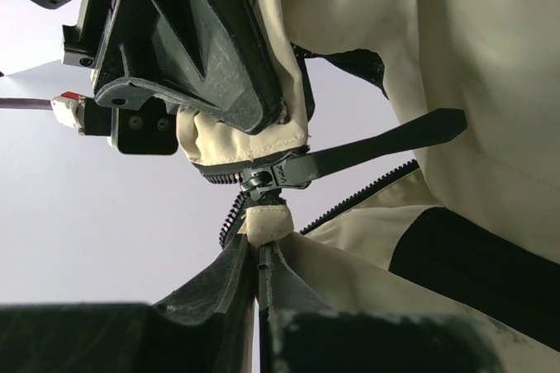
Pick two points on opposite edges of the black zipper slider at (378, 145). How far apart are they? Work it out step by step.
Actual size ≈ 7.4 cm
Edge pixels: (240, 187), (465, 120)
Apparent size = √((465 − 240)² + (187 − 120)²) = 235 px
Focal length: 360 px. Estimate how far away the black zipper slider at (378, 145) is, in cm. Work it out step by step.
Depth = focal length × actual size / apparent size = 360 × 7.4 / 235 = 11.3 cm
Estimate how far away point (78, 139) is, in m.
0.77
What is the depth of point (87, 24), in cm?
16.8
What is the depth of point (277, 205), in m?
0.13
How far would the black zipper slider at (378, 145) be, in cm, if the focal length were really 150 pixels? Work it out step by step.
Depth = focal length × actual size / apparent size = 150 × 7.4 / 235 = 4.7 cm
